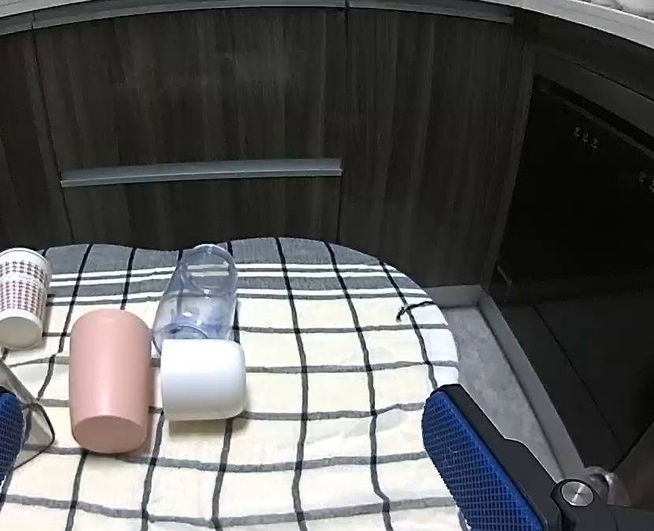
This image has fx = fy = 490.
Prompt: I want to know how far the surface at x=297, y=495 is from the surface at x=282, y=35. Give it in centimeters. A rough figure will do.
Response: 77 cm.

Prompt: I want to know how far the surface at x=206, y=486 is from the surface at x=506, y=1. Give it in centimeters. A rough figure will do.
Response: 96 cm.

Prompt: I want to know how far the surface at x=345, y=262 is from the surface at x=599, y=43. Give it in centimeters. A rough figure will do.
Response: 58 cm.

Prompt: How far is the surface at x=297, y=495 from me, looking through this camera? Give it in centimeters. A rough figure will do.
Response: 33 cm.

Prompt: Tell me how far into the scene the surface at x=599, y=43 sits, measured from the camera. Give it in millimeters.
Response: 664 mm.

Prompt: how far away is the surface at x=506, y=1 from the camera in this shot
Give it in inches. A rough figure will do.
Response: 32 in.

